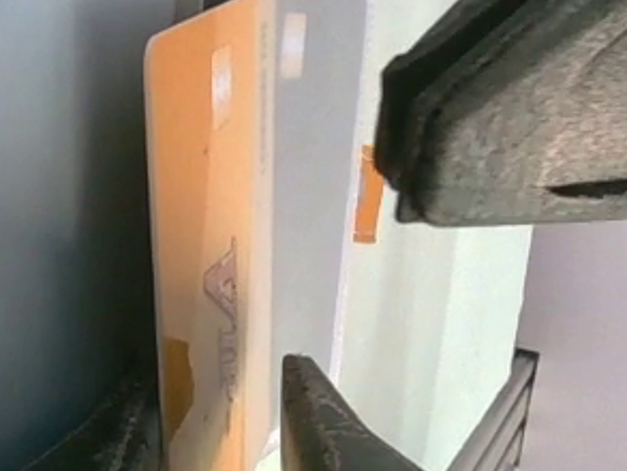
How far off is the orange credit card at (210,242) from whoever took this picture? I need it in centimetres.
Approx. 12.6 cm
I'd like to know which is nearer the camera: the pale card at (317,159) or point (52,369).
Point (52,369)
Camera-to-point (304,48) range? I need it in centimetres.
Approx. 16.4 cm
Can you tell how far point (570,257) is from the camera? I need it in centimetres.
Approx. 58.4 cm
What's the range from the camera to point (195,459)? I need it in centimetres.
Approx. 13.0 cm
